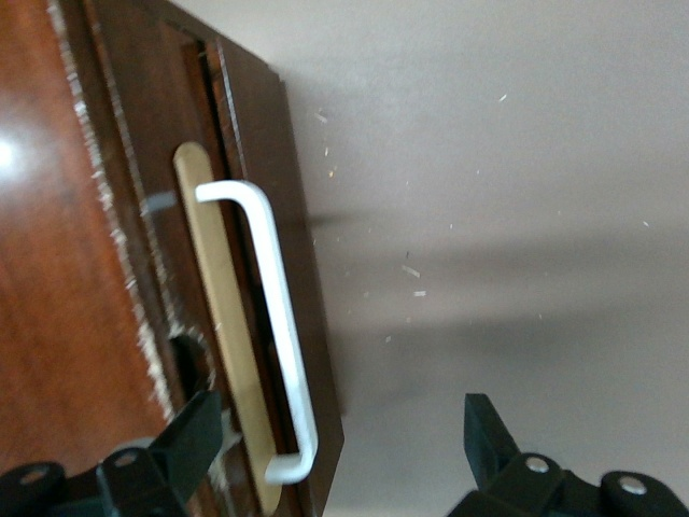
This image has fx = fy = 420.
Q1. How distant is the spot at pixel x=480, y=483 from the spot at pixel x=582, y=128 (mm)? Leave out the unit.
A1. 280

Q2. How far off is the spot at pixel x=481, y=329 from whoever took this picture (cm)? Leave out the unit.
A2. 35.3

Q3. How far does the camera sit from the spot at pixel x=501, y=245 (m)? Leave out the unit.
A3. 0.334

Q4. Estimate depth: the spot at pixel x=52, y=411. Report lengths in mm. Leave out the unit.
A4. 181

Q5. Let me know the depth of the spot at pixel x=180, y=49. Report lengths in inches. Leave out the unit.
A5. 8.0

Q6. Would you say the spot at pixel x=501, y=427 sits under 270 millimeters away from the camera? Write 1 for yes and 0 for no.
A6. 1

